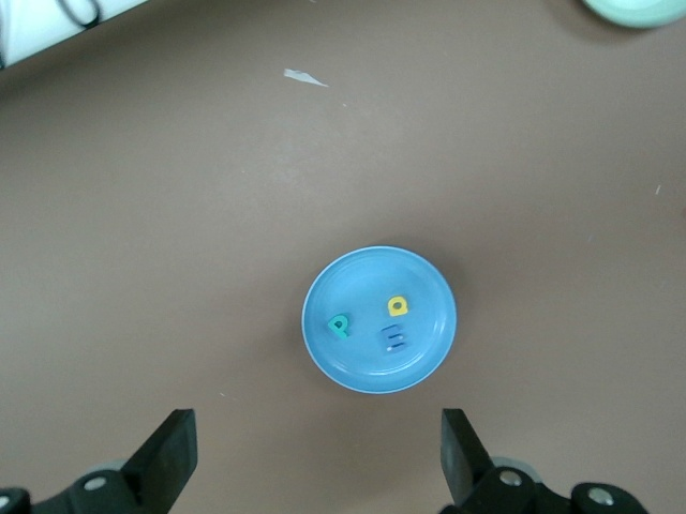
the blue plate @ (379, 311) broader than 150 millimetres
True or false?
true
